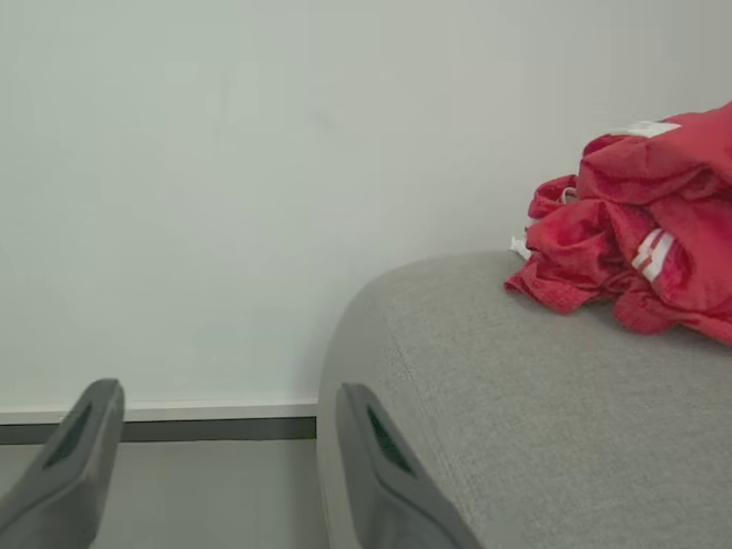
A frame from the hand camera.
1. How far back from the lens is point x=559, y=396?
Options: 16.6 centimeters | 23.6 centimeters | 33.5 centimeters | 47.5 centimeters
33.5 centimeters
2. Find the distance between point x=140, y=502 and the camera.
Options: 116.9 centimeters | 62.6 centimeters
62.6 centimeters
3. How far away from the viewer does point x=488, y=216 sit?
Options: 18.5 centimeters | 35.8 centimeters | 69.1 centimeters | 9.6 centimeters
69.1 centimeters
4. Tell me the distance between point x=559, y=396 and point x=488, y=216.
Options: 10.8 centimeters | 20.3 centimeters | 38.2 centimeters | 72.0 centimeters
38.2 centimeters
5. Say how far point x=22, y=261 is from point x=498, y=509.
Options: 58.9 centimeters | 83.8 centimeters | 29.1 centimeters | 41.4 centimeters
58.9 centimeters
